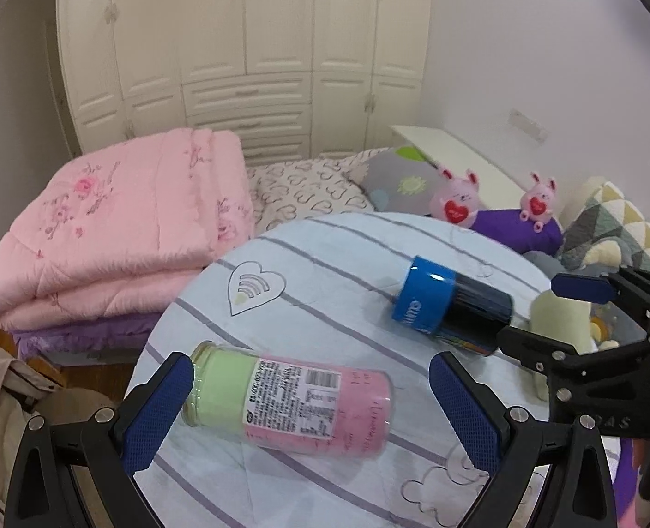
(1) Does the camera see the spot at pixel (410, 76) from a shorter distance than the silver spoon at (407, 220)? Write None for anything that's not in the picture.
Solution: None
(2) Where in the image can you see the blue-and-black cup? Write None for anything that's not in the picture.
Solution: (452, 313)
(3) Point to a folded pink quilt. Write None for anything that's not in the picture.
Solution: (122, 227)
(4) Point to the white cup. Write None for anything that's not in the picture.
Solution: None
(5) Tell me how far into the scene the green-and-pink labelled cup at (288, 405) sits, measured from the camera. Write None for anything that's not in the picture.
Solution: About 14.9 cm from the camera.
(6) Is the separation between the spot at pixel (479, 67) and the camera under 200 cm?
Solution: yes
